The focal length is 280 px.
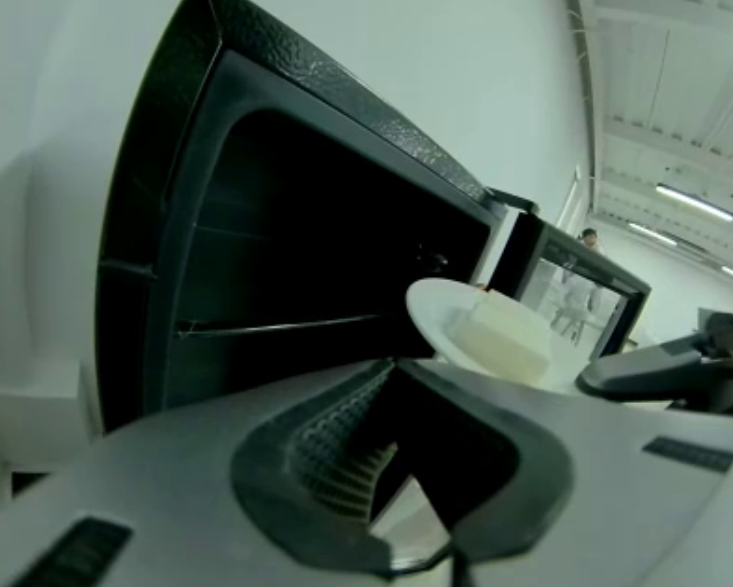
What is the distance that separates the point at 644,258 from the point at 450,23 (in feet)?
18.50

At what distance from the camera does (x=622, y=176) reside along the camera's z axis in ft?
9.61

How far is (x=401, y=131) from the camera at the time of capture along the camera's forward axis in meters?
0.14

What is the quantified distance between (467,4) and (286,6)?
2.183 ft

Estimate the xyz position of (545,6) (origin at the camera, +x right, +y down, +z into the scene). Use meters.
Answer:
(0.919, -1.439, 0.788)

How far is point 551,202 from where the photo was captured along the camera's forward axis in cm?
230.3

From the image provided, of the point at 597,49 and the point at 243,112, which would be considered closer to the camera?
the point at 243,112

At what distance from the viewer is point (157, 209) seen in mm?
85

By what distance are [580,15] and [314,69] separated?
2.27 metres

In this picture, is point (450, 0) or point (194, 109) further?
point (450, 0)

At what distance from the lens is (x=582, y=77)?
152.0cm

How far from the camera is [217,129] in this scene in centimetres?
8.2

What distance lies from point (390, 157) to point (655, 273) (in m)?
6.08

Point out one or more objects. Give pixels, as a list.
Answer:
- food (504,338)
- plate (441,306)

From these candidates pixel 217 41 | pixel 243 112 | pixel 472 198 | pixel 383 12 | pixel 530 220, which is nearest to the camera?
pixel 217 41

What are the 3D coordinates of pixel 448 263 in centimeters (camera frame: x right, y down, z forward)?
(10.3, -3.6, 34.5)

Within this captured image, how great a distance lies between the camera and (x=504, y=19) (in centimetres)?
70.3

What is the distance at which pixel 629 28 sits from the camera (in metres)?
0.86
